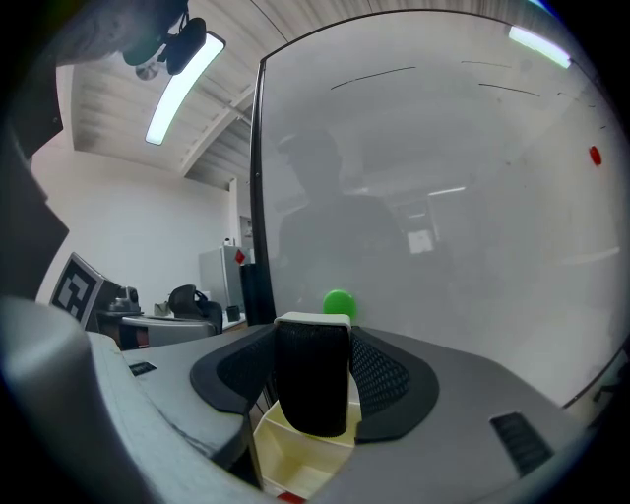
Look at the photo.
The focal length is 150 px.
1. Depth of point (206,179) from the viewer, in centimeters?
238.4 centimeters.
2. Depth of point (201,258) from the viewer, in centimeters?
202.5 centimeters.
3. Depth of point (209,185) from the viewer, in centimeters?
240.4 centimeters.
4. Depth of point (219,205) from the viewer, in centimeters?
256.5 centimeters.
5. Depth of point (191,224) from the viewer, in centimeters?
205.4 centimeters.
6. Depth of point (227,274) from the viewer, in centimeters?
187.7 centimeters.
